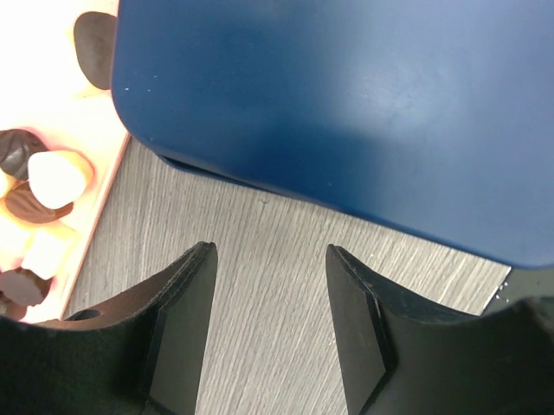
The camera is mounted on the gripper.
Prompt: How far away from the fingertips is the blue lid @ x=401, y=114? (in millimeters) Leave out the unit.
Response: 76

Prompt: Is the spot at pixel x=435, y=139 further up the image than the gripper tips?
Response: yes

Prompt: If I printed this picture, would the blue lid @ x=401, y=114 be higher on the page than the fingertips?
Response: yes

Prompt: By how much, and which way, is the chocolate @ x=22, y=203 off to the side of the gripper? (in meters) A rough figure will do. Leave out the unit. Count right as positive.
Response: -0.15

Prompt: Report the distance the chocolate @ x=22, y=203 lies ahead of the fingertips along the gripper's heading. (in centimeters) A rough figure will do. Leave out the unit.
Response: 5

